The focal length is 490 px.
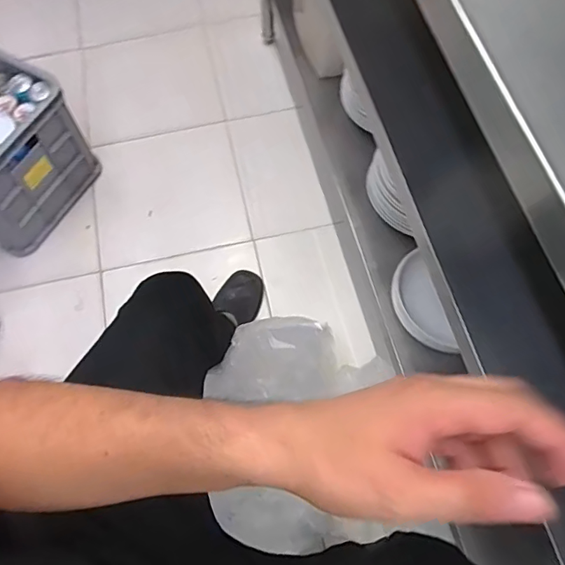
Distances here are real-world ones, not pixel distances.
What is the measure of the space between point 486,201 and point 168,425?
1.904 ft

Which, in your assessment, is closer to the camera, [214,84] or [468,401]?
[468,401]

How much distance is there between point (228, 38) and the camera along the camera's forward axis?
1.641 metres

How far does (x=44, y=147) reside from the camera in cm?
115.0

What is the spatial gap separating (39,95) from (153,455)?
106.3 cm

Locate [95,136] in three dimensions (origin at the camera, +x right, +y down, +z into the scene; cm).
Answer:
(-65.0, -50.4, 166.8)

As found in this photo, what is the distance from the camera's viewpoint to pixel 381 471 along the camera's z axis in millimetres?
248

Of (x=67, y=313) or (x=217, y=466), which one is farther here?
(x=67, y=313)

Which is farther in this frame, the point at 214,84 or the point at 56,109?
the point at 214,84

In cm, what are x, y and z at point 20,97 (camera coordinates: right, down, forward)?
(-60.2, -42.5, 109.7)

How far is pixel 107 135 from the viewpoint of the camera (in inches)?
66.34

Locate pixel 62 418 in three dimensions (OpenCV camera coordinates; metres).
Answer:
(-0.149, 0.091, 0.324)

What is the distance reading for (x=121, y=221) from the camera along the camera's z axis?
1348mm

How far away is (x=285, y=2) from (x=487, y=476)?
1.432 m

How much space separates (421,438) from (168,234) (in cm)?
116.4

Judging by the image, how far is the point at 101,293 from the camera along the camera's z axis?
127.9cm

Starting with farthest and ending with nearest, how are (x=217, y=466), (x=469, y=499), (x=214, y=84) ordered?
(x=214, y=84) > (x=217, y=466) > (x=469, y=499)

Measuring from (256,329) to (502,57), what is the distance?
0.612 m

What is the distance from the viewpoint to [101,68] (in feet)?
5.295

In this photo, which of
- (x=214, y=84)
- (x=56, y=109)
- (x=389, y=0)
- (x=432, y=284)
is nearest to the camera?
(x=389, y=0)

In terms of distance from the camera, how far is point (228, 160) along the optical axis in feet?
4.732

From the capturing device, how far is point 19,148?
1.085 m

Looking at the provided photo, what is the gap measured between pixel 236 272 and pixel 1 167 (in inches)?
23.13
